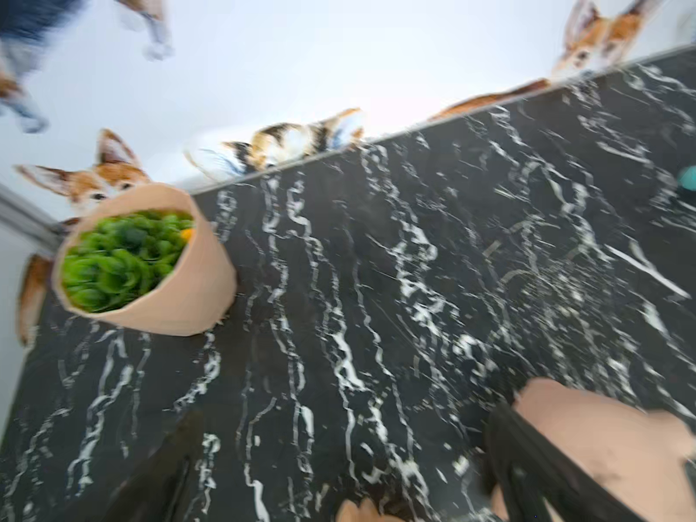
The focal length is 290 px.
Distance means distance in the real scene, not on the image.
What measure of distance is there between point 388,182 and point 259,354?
11.10 inches

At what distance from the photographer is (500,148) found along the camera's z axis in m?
0.440

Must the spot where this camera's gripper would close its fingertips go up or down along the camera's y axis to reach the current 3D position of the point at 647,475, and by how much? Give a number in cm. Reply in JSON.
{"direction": "down", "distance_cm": 6.8}

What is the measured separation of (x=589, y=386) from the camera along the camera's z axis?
0.947ft

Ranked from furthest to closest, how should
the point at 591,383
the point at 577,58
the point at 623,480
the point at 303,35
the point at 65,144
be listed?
the point at 577,58 > the point at 65,144 > the point at 303,35 > the point at 591,383 > the point at 623,480

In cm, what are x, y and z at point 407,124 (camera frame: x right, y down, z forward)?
(10.1, -21.9, 49.4)

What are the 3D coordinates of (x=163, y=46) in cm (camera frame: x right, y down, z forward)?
(-21.3, -23.3, 33.2)

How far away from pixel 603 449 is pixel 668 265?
0.277m

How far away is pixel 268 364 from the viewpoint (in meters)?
0.332

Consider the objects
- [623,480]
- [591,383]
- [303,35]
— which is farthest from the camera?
[303,35]

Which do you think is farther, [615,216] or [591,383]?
[615,216]

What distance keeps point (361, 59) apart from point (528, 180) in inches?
11.05

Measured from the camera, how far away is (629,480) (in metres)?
0.172

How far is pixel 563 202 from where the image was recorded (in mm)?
386

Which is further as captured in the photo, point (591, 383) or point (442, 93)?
point (442, 93)

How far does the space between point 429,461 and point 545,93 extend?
54.8 cm

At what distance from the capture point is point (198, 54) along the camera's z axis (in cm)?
34.7

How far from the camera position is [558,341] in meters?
0.310

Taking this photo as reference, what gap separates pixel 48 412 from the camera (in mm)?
333

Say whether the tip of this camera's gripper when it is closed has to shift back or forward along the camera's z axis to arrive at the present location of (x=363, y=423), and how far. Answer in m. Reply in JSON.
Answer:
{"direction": "forward", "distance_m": 0.199}

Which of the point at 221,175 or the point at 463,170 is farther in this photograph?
the point at 221,175

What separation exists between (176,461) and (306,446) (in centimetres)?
24.2

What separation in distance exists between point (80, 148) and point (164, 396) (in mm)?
338

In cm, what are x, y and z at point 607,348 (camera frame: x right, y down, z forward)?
(26.7, 8.4, 30.2)

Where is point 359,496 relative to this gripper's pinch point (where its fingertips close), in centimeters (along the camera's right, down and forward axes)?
(1.0, 15.2, 17.3)

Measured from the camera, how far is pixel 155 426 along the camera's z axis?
31.5 cm

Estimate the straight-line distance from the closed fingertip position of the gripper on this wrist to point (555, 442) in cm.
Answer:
18.0
